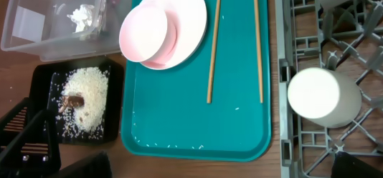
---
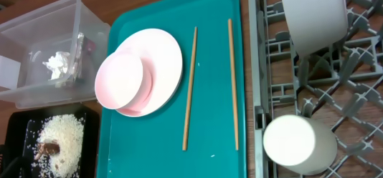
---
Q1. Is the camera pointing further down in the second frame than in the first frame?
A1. no

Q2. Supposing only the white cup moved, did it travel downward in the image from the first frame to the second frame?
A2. yes

